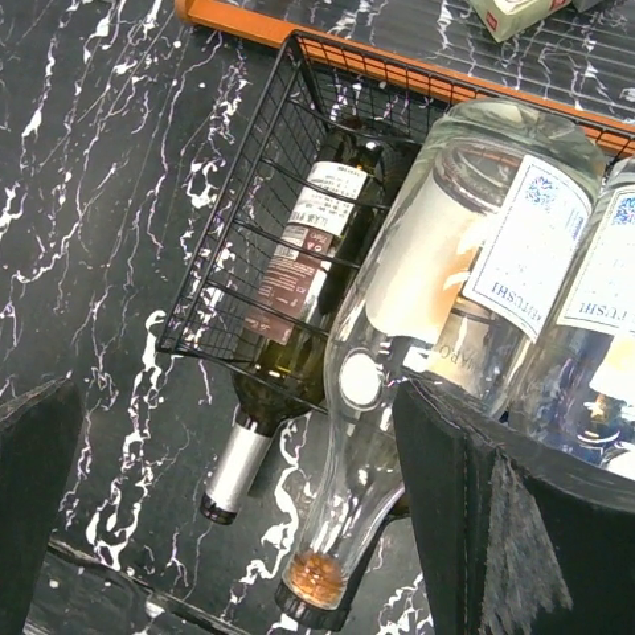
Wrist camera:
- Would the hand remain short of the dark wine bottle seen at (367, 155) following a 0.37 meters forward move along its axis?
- No
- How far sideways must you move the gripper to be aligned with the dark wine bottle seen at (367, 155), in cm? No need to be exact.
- Roughly 8 centimeters right.
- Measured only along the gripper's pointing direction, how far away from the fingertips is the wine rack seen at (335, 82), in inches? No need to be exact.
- 15 inches along the approach axis.
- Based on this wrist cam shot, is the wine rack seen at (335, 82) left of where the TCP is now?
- No
